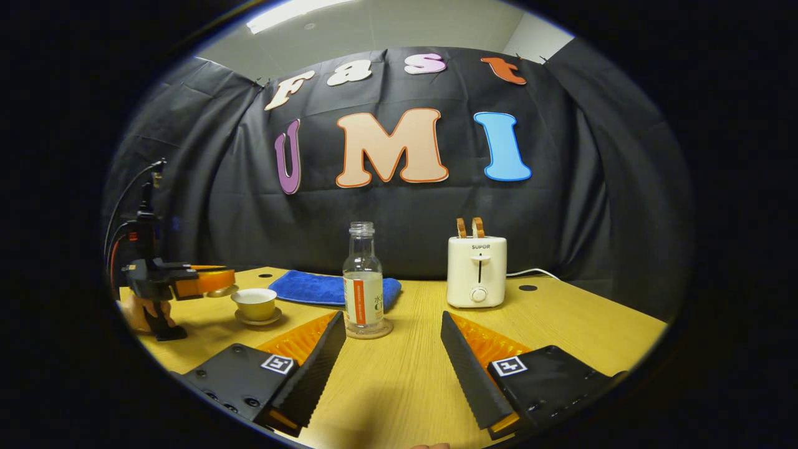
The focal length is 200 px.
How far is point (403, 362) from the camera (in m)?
0.211
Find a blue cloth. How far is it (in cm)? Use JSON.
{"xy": [300, 287], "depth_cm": 45.0}
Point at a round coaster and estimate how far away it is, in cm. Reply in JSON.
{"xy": [278, 312], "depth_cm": 29.7}
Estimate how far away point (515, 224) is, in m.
0.562
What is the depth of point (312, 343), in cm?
9.1
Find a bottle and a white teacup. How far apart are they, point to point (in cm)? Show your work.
Bottle: at (366, 323), depth: about 28.8 cm
White teacup: at (253, 300), depth: about 25.4 cm
Difference in the image plane: about 20.3 cm
Depth difference = 28.8 - 25.4 = 3.4 cm
Straight-line distance = sqrt(difference in the image plane^2 + depth difference^2) = sqrt(20.3^2 + 3.4^2) = 20.6 cm
